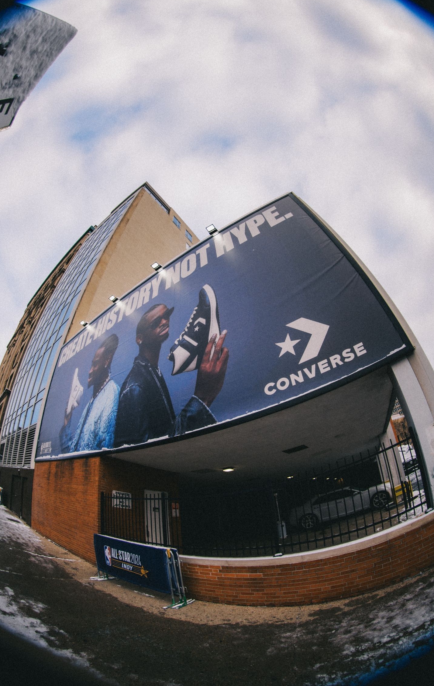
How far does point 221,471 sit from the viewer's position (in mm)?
10296

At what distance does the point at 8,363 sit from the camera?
3166cm

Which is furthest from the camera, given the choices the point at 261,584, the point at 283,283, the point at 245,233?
the point at 245,233

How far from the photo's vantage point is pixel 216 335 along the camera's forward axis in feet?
22.4

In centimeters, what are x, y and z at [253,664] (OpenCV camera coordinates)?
(39, 346, 303)

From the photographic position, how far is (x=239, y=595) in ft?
16.4

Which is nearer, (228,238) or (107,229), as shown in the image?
(228,238)

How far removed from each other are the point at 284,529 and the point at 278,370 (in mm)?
3645

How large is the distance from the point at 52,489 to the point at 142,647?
9377mm

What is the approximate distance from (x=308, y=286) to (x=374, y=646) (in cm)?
535

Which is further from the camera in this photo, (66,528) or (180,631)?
(66,528)

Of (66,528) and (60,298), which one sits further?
(60,298)

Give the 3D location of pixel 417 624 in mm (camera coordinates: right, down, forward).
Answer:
(2031, 2842, 2877)

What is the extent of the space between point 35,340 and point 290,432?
76.4ft

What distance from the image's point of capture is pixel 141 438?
23.9 feet

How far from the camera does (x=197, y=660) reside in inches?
125

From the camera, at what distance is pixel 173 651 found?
341 centimetres

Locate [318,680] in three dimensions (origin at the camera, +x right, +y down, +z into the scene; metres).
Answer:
(0.91, 3.05, 2.56)

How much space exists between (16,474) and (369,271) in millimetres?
20279

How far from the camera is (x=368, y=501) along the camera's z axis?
10598 millimetres

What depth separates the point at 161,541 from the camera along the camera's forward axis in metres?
8.83

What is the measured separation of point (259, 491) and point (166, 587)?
100 inches

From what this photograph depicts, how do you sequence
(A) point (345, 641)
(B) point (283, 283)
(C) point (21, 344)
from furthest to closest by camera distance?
(C) point (21, 344) > (B) point (283, 283) > (A) point (345, 641)
